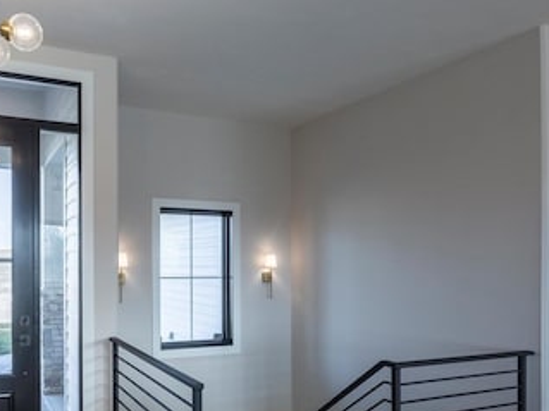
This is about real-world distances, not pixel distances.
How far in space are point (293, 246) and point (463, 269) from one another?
92.8 inches

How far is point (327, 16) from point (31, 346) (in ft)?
10.1

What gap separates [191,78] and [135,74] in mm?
499

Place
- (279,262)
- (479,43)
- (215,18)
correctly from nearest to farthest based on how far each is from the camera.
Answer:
(215,18), (479,43), (279,262)

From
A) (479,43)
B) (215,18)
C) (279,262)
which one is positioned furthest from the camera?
(279,262)

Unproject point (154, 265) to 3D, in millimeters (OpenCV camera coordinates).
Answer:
(-1303, 646, 5177)

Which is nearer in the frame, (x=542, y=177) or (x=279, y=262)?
(x=542, y=177)

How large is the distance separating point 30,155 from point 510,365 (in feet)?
12.8

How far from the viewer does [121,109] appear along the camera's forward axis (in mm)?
5241

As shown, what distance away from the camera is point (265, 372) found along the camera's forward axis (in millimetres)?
5797

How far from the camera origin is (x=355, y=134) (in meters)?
5.48

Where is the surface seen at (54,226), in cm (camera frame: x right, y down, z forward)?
(-172, 16, 367)

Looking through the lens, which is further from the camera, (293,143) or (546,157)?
(293,143)

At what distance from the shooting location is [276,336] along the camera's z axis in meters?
5.94

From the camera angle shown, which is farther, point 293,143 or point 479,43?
point 293,143

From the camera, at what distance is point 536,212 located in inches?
147

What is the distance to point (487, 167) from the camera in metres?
4.10

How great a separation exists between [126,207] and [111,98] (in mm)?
1501

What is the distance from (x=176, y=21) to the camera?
3.49 metres

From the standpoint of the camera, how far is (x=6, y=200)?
11.2 ft

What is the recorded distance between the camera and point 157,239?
17.2 ft

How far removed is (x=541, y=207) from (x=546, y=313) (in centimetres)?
71

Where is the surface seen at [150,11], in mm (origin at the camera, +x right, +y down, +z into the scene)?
(-823, -1239, 3319)
